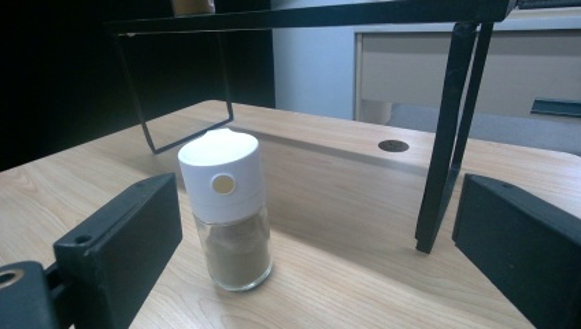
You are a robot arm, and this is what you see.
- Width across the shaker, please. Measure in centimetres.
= 7.3
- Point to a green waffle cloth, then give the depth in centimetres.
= not in view
